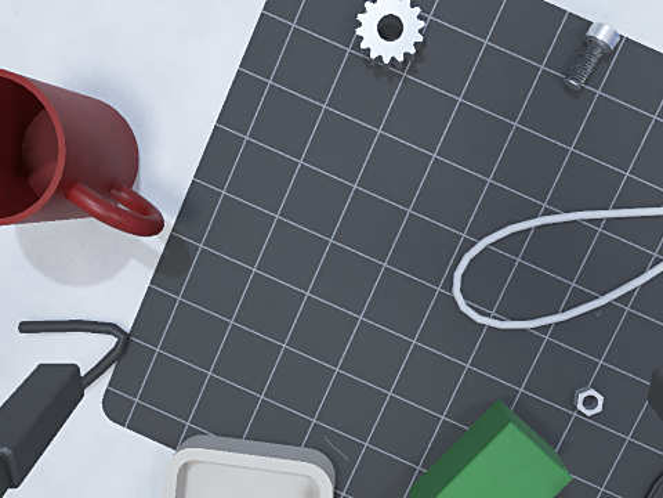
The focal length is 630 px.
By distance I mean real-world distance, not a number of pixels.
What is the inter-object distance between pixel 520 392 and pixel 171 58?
260 mm

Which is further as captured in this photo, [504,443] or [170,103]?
[170,103]

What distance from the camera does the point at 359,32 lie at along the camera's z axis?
0.310 m

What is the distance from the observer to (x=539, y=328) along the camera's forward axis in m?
0.334

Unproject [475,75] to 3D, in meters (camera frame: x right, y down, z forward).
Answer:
(0.075, -0.090, 0.325)

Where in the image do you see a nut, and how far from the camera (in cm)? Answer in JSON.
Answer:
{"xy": [589, 408], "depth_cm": 33.2}

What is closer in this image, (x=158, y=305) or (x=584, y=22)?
(x=584, y=22)

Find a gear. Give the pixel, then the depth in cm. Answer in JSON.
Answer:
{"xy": [386, 17], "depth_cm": 31.3}

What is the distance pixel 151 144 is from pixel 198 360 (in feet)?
0.397

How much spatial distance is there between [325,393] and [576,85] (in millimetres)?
208

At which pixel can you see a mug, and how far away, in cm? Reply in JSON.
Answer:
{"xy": [14, 154], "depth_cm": 34.0}

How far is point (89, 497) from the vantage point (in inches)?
14.45

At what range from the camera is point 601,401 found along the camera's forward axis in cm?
32.8

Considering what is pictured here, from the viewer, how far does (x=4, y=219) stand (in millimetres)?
272

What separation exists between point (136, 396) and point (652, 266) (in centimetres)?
29.1

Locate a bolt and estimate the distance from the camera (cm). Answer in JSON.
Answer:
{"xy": [591, 53], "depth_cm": 30.8}

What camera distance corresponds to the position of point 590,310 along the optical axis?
331 millimetres

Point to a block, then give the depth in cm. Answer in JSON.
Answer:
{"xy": [495, 462], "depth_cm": 30.7}

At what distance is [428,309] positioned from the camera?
1.111 ft

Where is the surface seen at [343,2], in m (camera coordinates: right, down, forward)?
(0.006, -0.129, 0.328)

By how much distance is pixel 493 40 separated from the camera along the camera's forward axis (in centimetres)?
32.3
